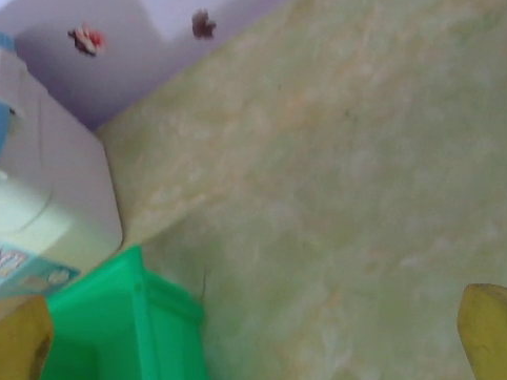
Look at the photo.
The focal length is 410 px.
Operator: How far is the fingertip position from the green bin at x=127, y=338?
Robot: roughly 301 mm
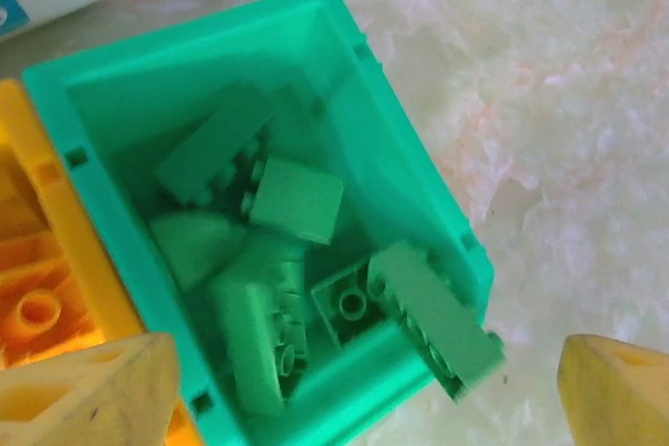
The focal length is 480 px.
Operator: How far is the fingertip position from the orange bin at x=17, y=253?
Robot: roughly 154 mm
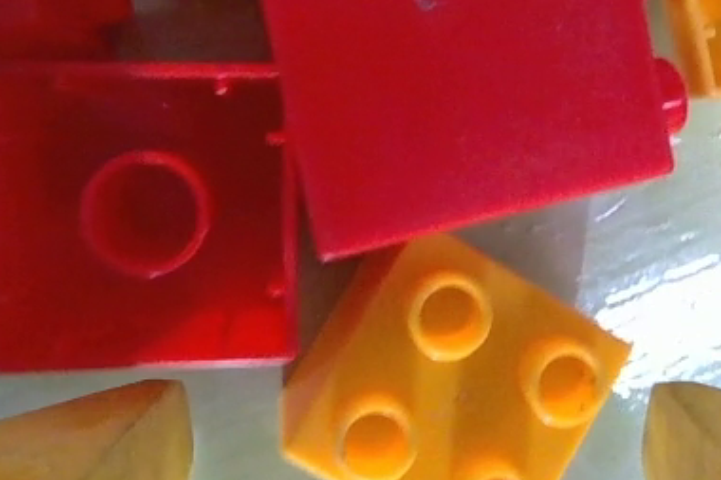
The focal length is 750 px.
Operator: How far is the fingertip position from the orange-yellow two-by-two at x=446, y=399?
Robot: roughly 11 mm
